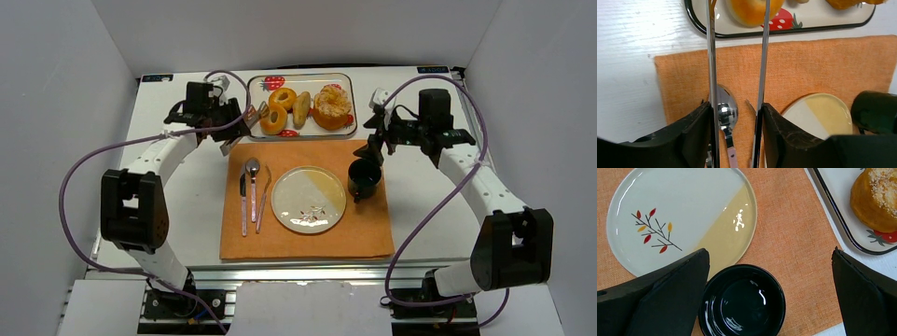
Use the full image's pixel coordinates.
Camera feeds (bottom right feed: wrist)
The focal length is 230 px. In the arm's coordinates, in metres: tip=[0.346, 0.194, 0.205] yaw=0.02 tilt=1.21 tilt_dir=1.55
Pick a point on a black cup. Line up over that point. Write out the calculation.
Black cup: at (742, 316)
Going straight down, the gripper lands at: (763, 274)
Offset right in the image ≈ -0.022 m
Offset up in the image ≈ -0.046 m
Image right, in the arm's axes = (cos(yaw), sin(yaw)) = (cos(0.02), sin(0.02)) = (1.000, 0.020)
Image up, in the arm's axes = (-sin(yaw), cos(yaw)) = (-0.020, 1.000)
Move = offset right * image right + offset up * image up = -0.022 * (1.000, 0.020) + (-0.046) * (-0.020, 1.000) = (-0.021, -0.046) m
Goal = tip + move = (0.346, 0.194) + (-0.021, -0.046) = (0.325, 0.148) m
Length of the move = sqrt((-0.021)^2 + (-0.046)^2) = 0.051 m
Lined up to begin with (within 0.02 m)? 0.051 >= 0.02, so no
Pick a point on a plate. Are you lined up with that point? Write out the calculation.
Plate: at (675, 209)
Going straight down, the gripper lands at: (763, 274)
Offset right in the image ≈ -0.128 m
Offset up in the image ≈ 0.100 m
Image right, in the arm's axes = (cos(yaw), sin(yaw)) = (cos(0.02), sin(0.02)) = (1.000, 0.020)
Image up, in the arm's axes = (-sin(yaw), cos(yaw)) = (-0.020, 1.000)
Move = offset right * image right + offset up * image up = -0.128 * (1.000, 0.020) + 0.100 * (-0.020, 1.000) = (-0.130, 0.097) m
Goal = tip + move = (0.346, 0.194) + (-0.130, 0.097) = (0.216, 0.291) m
Length of the move = sqrt((-0.130)^2 + 0.097^2) = 0.162 m
Lined up (within 0.02 m)? 0.162 >= 0.02, so no
